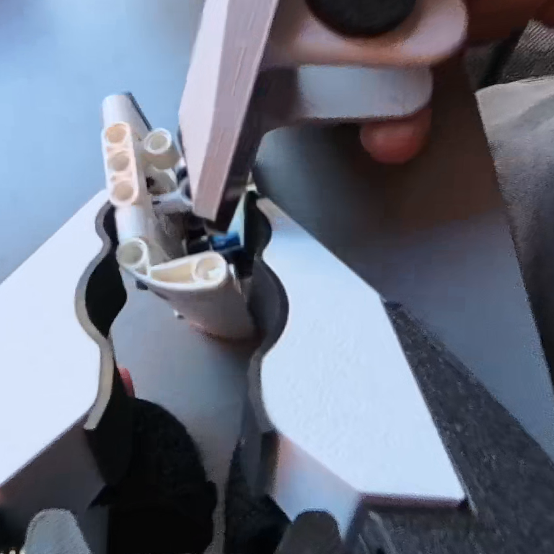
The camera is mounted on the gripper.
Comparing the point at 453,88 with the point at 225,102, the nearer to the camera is the point at 225,102.
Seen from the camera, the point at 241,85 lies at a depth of 0.107 m.
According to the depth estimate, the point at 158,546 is 0.140 m from the camera.
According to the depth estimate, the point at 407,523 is 0.066 m from the camera.
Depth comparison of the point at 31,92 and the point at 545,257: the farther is the point at 545,257.
